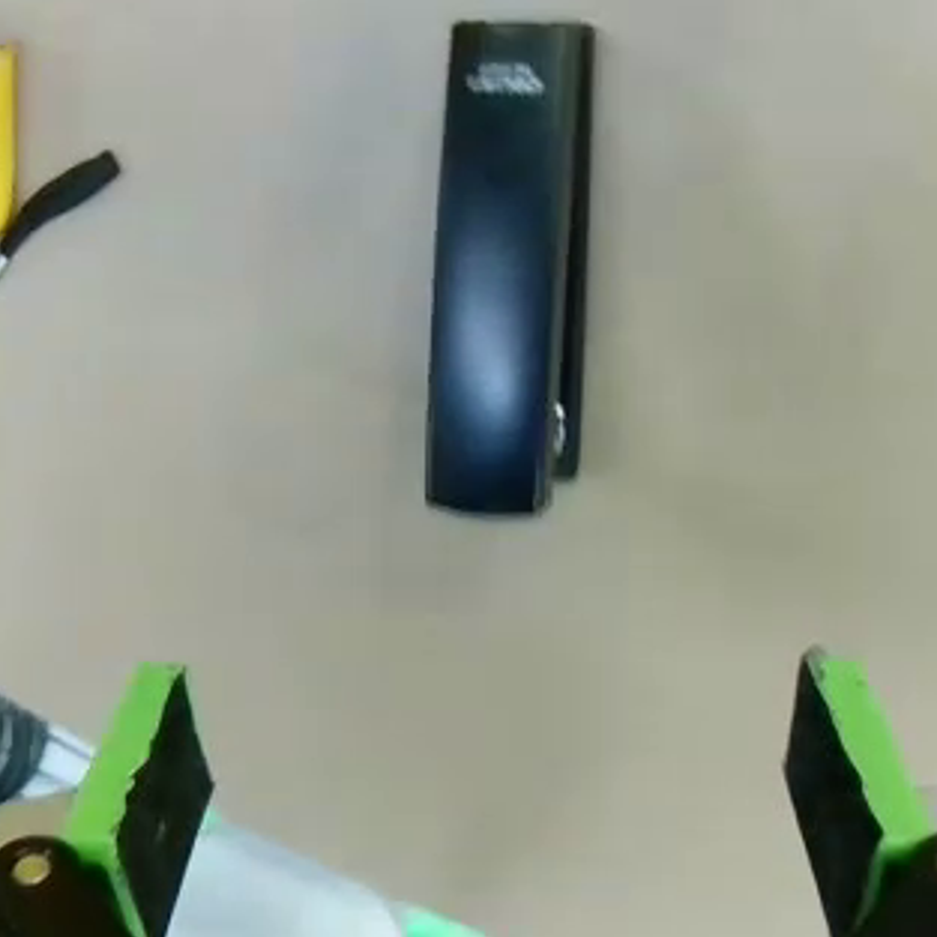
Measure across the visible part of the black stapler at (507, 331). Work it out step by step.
True size ~ 11.0 cm
Edge pixels: (499, 511), (523, 24)
Apparent size = sqrt((523 - 499)**2 + (511 - 24)**2) = 488 px
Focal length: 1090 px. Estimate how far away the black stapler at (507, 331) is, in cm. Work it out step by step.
Distance from the camera = focal length * true size / apparent size = 1090 * 11.0 / 488 = 24.6 cm
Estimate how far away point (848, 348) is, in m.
0.272
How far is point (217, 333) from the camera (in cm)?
30.6
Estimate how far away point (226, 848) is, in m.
0.509
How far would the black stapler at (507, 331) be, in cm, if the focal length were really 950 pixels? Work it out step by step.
Distance from the camera = focal length * true size / apparent size = 950 * 11.0 / 488 = 21.4 cm
